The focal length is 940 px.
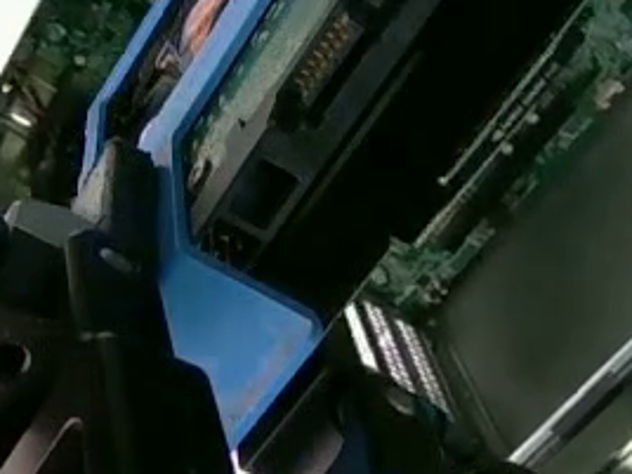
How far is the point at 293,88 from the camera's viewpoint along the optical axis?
139 millimetres

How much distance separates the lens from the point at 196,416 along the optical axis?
93mm

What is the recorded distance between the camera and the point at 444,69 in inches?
5.43

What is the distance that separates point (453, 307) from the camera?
0.495m

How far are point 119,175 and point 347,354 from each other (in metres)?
0.046

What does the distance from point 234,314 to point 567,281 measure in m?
0.308

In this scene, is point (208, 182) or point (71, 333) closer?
point (71, 333)

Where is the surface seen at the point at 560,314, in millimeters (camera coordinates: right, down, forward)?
(98, 33, 406)

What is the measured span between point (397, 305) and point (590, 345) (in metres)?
0.149

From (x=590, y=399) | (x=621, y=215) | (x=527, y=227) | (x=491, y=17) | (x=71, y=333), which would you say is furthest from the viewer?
(x=527, y=227)

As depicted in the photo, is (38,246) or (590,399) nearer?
(38,246)

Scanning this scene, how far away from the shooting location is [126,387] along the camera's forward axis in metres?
0.090

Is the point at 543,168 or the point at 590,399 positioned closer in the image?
the point at 590,399

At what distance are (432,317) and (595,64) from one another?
0.145 meters

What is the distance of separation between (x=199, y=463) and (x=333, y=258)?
0.209 feet

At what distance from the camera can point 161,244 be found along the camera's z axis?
0.435 feet

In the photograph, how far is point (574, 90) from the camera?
0.468 meters

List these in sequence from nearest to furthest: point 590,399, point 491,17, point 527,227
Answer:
point 491,17 → point 590,399 → point 527,227

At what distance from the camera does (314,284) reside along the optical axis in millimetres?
148

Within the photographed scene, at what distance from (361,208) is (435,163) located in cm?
1.2

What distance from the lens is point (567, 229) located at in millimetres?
444

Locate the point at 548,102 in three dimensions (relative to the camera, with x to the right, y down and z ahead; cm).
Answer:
(10.6, -6.2, 46.9)

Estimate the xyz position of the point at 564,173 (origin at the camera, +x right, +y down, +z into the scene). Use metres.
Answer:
(0.116, -0.029, 0.478)
